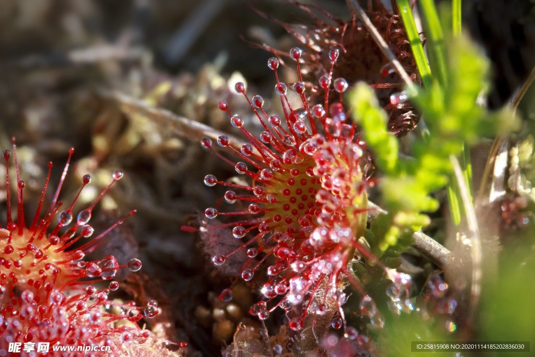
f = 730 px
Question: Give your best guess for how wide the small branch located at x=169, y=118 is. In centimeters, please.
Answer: 0.1 cm

